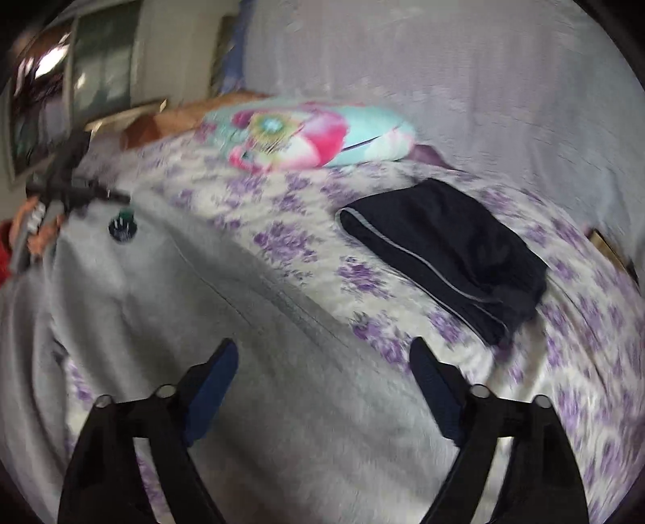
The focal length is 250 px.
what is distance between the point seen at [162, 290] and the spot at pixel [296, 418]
16.1 centimeters
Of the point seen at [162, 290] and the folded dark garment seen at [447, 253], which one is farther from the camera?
the folded dark garment
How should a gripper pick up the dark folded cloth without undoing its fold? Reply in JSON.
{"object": "dark folded cloth", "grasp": "pinch all the layers together at the folded edge", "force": "gentle but firm", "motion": "lift slowly and keep it level"}
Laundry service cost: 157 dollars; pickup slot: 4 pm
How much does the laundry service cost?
The laundry service costs 157 dollars.
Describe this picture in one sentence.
A gripper's two dark jaws reach over a bed with a floral cover, where a large grey piece of clothing or fabric lies near a folded dark garment and a colourful flowered item.
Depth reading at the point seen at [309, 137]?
38.0 centimeters
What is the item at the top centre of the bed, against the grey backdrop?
It is a puffy turquoise item, like a small pillow, with a large pink flower printed on it.
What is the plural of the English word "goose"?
The plural of "goose" is "geese".
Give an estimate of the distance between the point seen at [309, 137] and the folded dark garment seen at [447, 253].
29.3 centimeters
